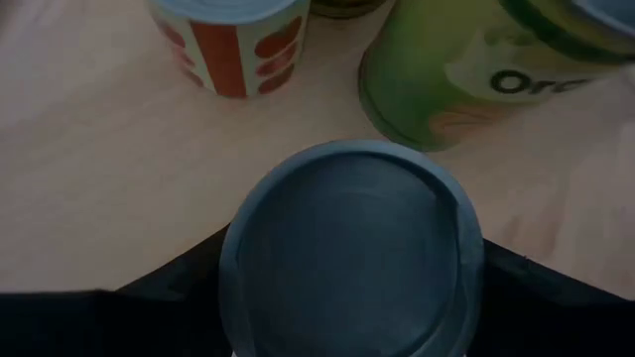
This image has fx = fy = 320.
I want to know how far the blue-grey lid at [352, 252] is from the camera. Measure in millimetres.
around 86mm

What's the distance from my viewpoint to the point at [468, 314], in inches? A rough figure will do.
around 3in

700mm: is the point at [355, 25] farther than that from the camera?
no

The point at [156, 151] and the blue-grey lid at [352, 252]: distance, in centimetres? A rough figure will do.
around 24cm

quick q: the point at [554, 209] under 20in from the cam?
yes

